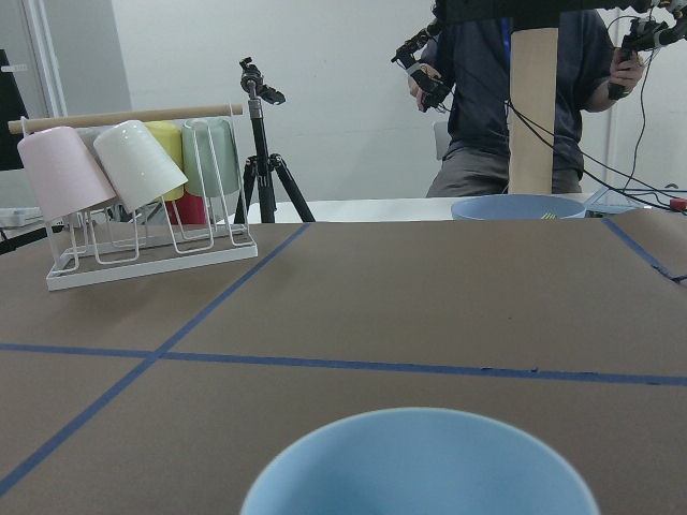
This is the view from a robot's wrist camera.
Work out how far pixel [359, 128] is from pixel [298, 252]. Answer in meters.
Approximately 2.077 m
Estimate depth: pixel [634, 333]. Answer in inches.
Approximately 13.8 in
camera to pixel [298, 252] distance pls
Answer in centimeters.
Approximately 59.9 cm
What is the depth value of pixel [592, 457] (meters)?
Approximately 0.239 m
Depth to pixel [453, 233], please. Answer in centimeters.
Approximately 62.7 cm
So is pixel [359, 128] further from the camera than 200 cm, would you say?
Yes
